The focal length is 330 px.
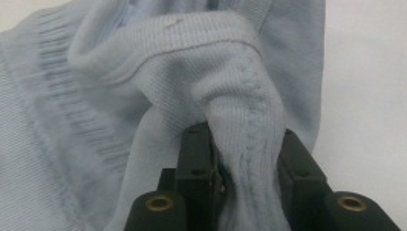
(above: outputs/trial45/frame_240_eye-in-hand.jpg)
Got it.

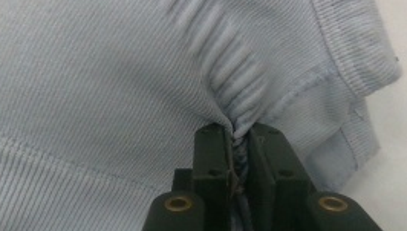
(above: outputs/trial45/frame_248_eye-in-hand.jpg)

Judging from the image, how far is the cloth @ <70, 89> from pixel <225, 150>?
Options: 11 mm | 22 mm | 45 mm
45 mm

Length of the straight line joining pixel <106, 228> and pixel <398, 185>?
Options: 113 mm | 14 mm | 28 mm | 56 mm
113 mm

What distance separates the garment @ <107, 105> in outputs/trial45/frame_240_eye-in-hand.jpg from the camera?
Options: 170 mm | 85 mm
170 mm

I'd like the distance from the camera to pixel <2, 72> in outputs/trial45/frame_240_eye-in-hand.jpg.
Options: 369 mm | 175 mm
175 mm

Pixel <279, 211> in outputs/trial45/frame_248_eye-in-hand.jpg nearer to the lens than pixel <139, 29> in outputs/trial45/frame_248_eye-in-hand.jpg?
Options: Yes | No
Yes

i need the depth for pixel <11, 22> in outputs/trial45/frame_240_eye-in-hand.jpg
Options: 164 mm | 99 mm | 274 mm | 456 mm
274 mm

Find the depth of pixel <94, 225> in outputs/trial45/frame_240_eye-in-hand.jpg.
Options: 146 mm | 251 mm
146 mm

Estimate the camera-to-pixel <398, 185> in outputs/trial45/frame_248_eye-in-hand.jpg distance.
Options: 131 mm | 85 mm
131 mm

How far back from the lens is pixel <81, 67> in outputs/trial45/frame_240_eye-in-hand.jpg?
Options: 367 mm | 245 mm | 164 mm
164 mm

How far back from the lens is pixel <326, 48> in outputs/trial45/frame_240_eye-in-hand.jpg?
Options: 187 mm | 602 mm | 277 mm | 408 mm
277 mm

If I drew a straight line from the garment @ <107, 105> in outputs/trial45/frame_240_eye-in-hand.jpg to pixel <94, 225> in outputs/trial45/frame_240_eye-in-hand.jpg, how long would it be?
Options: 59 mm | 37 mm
59 mm

